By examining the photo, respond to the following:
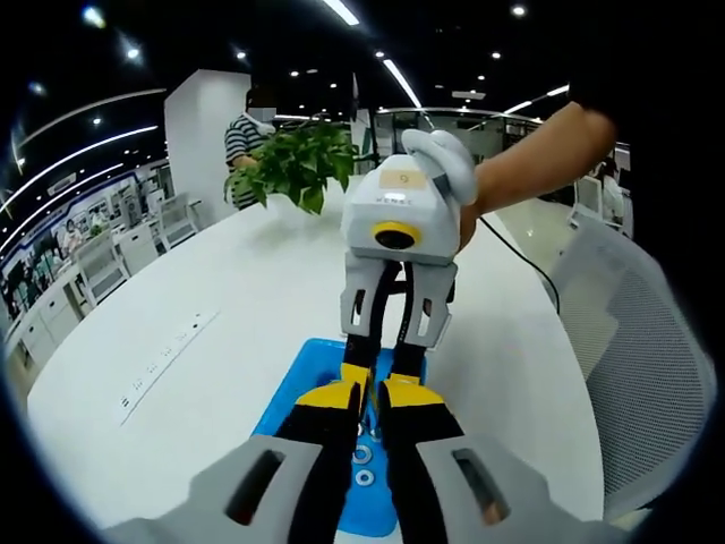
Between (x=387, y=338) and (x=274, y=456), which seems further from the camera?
(x=387, y=338)

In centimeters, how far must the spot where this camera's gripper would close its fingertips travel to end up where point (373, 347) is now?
5.3

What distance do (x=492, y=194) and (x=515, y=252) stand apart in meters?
0.341

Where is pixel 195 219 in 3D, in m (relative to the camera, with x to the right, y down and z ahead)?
(-2.050, -0.650, 2.265)

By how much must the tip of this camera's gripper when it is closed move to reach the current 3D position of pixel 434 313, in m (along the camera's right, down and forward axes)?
(0.043, -0.031, 0.047)

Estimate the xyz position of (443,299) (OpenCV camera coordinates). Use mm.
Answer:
(54, 18, 164)

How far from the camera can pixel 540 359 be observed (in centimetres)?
23.2

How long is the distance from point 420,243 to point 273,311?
0.309m

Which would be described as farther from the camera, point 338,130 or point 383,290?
point 338,130

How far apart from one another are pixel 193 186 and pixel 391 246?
3333 mm

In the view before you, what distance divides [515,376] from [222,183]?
10.904ft

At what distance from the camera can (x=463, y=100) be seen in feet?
14.165

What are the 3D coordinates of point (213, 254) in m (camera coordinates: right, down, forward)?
(-0.469, -0.059, 0.621)

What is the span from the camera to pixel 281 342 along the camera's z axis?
30.7 centimetres

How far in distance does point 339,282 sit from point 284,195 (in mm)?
318

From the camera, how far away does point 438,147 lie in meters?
0.119

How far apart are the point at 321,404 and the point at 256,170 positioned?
0.654 metres

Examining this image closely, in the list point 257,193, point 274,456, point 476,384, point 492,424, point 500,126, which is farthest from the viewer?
point 500,126

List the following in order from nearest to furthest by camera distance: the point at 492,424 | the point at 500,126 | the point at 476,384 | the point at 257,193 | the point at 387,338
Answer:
the point at 492,424 → the point at 476,384 → the point at 387,338 → the point at 257,193 → the point at 500,126

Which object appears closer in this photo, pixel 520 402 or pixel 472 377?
pixel 520 402

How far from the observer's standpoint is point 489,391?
21.3 cm

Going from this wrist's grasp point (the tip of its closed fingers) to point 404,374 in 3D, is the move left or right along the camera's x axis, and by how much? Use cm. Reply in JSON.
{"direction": "right", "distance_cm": 2.2}

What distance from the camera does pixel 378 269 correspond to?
0.180m

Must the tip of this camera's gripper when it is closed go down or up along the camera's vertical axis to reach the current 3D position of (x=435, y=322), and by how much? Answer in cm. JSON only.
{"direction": "up", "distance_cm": 2.5}

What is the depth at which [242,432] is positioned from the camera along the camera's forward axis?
186mm

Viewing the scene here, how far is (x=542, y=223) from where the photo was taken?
2.760 m

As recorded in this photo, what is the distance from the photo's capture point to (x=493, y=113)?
4270mm
